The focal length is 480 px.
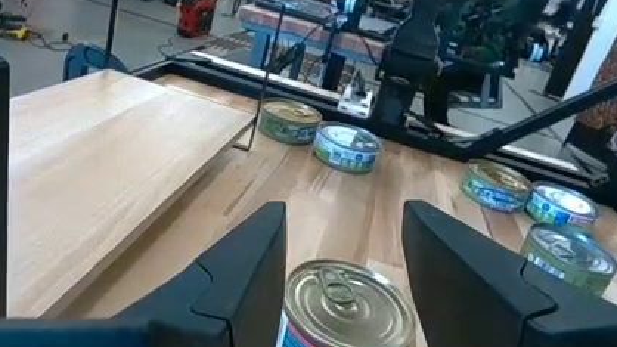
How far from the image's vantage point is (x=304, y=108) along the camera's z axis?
68.1 centimetres

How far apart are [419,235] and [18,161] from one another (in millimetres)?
355

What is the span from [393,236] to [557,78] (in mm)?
3625

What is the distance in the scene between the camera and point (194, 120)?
0.52m

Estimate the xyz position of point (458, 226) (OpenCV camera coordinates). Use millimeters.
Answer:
(28, 10, 90)

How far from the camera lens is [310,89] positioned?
82.4cm

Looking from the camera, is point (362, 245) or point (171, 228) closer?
point (171, 228)

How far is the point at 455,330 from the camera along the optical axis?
8.1 centimetres

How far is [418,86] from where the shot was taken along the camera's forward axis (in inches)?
28.09

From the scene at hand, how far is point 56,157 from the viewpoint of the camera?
0.38 metres

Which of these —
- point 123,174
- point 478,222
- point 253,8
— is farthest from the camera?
point 253,8

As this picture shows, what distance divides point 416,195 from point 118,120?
346 mm

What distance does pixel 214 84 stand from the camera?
30.92 inches

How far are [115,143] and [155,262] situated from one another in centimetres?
12.5

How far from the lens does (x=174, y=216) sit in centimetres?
41.8

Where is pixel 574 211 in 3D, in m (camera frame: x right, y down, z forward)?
(0.312, 0.045, 0.561)

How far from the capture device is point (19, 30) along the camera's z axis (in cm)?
336.4

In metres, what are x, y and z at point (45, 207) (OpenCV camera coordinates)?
(-0.175, 0.022, 0.317)

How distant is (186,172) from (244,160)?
0.15m

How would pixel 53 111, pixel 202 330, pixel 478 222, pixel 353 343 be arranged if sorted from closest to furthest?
1. pixel 202 330
2. pixel 353 343
3. pixel 53 111
4. pixel 478 222

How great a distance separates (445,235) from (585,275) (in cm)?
44.4

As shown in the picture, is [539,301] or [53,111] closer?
[539,301]

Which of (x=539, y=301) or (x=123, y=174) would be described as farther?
(x=123, y=174)
